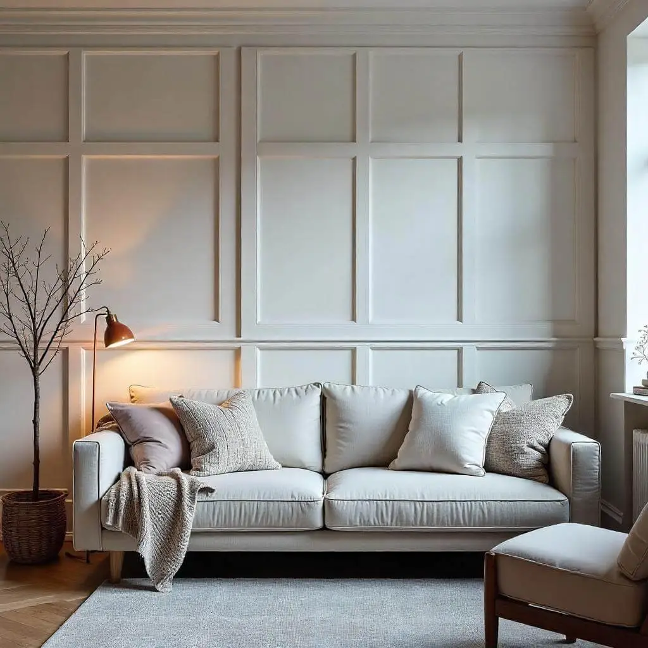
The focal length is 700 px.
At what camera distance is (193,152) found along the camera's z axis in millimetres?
3951

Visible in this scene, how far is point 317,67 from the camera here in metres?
3.97

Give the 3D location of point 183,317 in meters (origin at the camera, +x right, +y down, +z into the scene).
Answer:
(-0.80, -0.03, 3.97)

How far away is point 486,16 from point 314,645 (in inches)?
131

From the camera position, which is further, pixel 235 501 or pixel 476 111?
pixel 476 111

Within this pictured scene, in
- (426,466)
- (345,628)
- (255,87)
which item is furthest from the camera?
(255,87)

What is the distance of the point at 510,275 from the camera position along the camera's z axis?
3.99 meters

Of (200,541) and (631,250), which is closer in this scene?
(200,541)

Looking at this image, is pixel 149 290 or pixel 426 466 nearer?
pixel 426 466

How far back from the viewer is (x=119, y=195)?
13.0 ft

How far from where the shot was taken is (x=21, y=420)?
395 cm

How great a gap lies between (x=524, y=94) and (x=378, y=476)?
7.64ft

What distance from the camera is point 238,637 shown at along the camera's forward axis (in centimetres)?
255

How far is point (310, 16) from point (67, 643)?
329 cm

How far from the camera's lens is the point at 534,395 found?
13.1 feet

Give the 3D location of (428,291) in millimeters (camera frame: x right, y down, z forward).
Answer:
(594, -186, 3980)

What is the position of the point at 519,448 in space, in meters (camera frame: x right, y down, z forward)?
(0.92, 0.58, 3.27)

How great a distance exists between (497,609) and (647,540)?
22.5 inches

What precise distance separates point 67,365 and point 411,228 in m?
2.10

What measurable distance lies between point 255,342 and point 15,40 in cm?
219

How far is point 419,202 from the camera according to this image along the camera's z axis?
3984 mm

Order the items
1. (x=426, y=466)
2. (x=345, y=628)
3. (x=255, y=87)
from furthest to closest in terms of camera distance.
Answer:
(x=255, y=87)
(x=426, y=466)
(x=345, y=628)

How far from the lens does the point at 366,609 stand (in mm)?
2811
